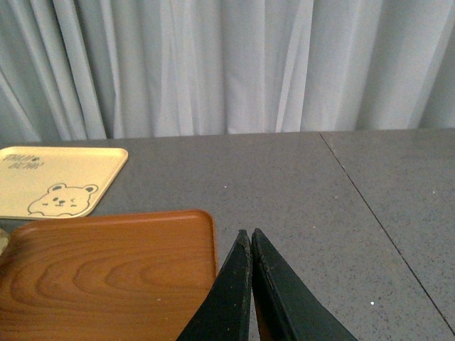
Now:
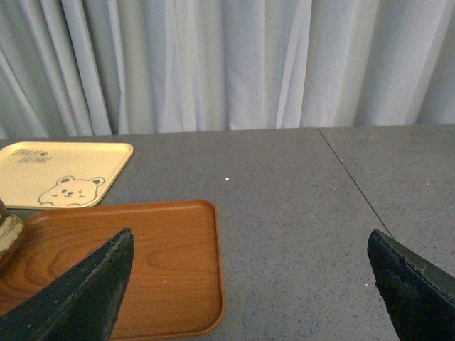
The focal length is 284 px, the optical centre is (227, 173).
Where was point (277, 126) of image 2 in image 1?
[277, 130]
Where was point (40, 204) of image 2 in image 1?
[30, 213]
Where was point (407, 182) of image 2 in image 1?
[411, 190]
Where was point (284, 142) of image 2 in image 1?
[284, 147]
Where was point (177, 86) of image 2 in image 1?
[174, 89]
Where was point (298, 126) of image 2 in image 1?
[298, 130]
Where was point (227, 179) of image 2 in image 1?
[225, 186]
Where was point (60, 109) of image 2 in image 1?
[53, 113]
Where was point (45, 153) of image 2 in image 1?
[37, 159]
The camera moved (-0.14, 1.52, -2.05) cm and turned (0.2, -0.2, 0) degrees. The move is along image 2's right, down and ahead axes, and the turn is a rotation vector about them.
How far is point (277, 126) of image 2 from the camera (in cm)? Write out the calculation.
In image 1: (277, 130)
Lens distortion: small
Corrected for the turn = (277, 130) rotated by (-0.2, 0.2, 0) degrees = (278, 131)
Disparity in y = 131 - 126 = 5 px, too small to triangulate
Depth ≈ 71.8 cm
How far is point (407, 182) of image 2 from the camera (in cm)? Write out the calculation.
In image 1: (411, 190)
Lens distortion: small
Corrected for the turn = (411, 190) rotated by (-0.2, 0.2, 0) degrees = (412, 191)
Disparity in y = 191 - 182 = 9 px, too small to triangulate
Depth ≈ 52.7 cm
